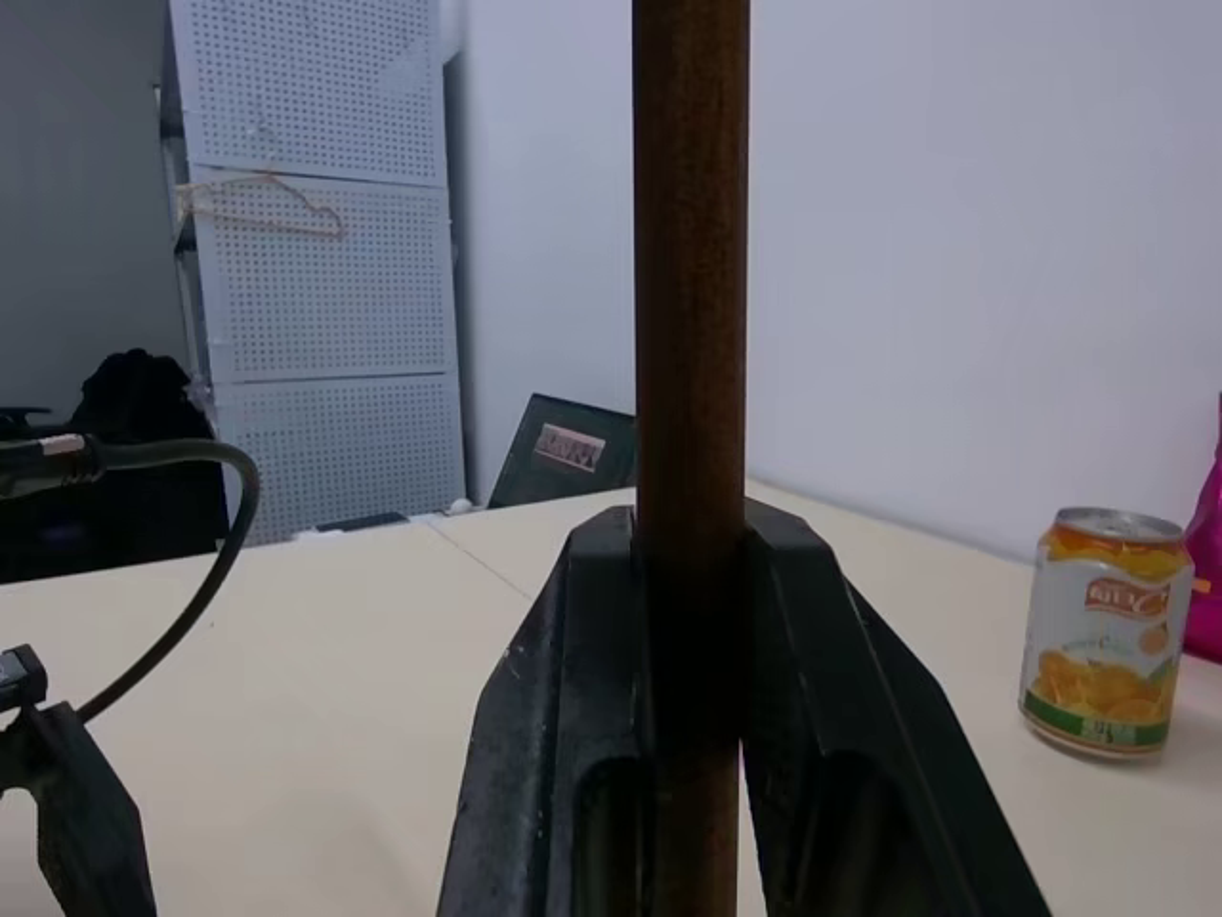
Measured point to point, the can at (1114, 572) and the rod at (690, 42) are 14 inches apart.
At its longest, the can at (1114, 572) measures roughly 5 inches.
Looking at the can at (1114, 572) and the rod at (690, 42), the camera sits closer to the rod.
